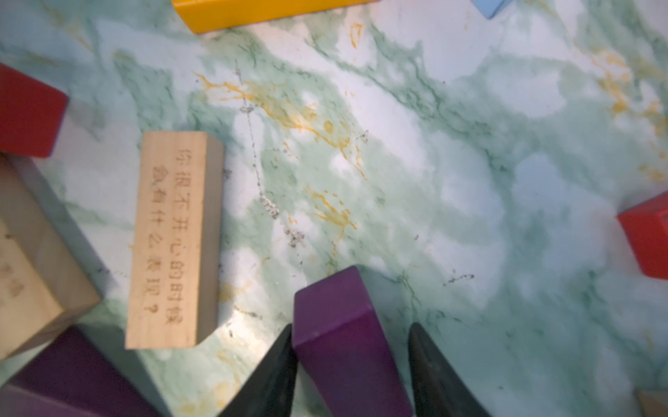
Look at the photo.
Suppose wrapping paper unrolled sideways across the frame reached the purple bar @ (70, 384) first and the purple brick @ (339, 343) second. Which edge, left or right, did it start at?
Answer: left
Suppose the purple bar is rotated so it points at the purple brick @ (339, 343). Does it then point right or left in the camera's view?
Answer: right
